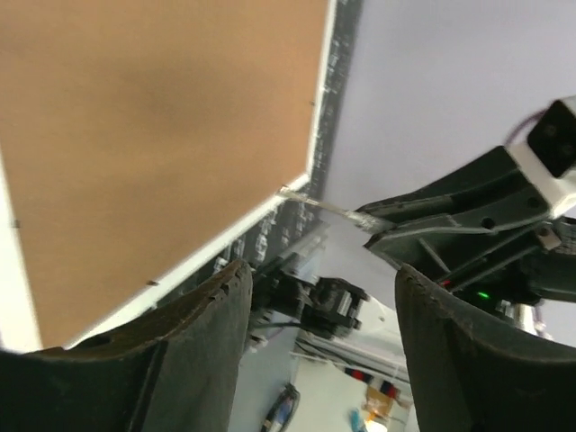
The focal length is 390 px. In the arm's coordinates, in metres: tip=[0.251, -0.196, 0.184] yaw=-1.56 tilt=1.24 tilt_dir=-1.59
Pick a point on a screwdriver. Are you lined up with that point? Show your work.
Screwdriver: at (370, 224)
Where the gripper would land if lowered straight down: (19, 175)
Gap right in the picture ≈ 0.059 m
Gap up in the picture ≈ -0.045 m
Picture right, in the arm's axes = (cos(yaw), sin(yaw)) = (cos(-1.56), sin(-1.56)) = (0.011, -1.000)
Picture up, in the arm's axes = (-sin(yaw), cos(yaw)) = (1.000, 0.011)
Move = gap right × picture right + gap up × picture up = 0.059 × (0.011, -1.000) + (-0.045) × (1.000, 0.011) = (-0.044, -0.059) m
Target = tip + move = (0.251, -0.196) + (-0.044, -0.059) = (0.207, -0.255) m
Length of the move = √((-0.044)² + (-0.059)²) = 0.074 m
Lined up (within 0.02 m)? 0.074 ≥ 0.02, so no
